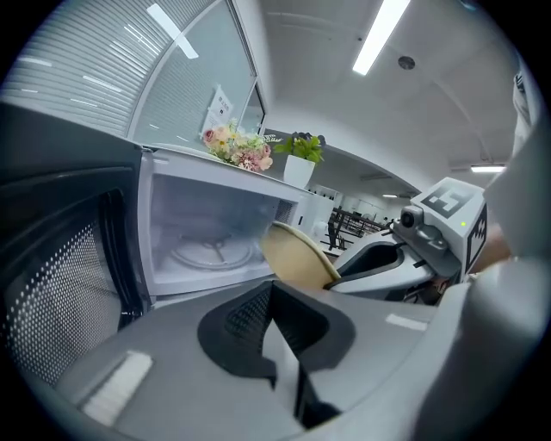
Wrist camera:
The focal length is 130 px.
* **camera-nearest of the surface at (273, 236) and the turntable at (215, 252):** surface at (273, 236)
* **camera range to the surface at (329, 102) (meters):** 1.968
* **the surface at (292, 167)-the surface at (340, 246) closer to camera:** surface at (292, 167)
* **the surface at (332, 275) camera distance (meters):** 0.115
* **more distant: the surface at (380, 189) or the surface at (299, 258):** surface at (380, 189)
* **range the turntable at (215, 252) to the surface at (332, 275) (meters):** 0.275
